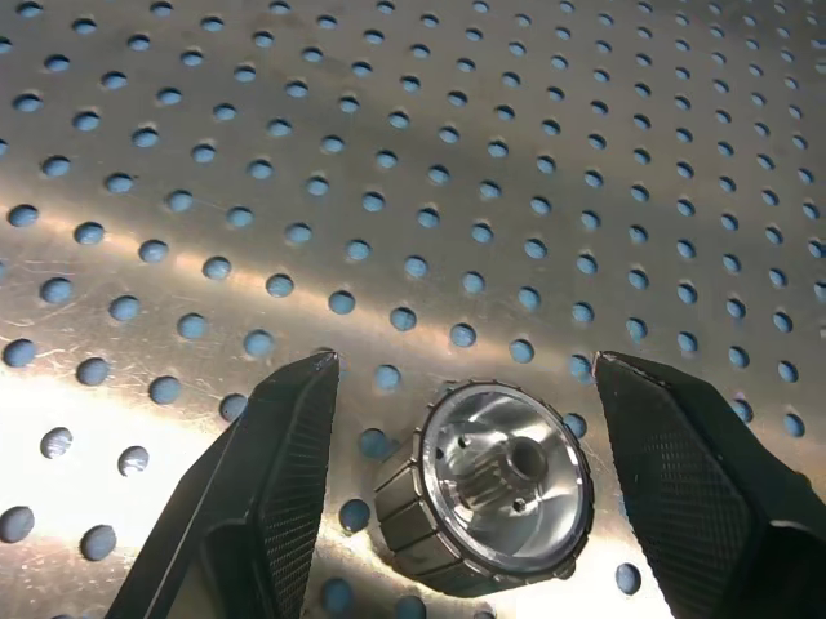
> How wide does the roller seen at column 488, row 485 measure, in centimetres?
Looks like 4.6 centimetres.
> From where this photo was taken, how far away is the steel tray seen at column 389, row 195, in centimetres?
About 16.6 centimetres.
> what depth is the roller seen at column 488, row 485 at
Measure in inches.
The depth is 3.8 inches.
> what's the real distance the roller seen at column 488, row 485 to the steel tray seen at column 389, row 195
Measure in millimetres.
Approximately 101 millimetres.
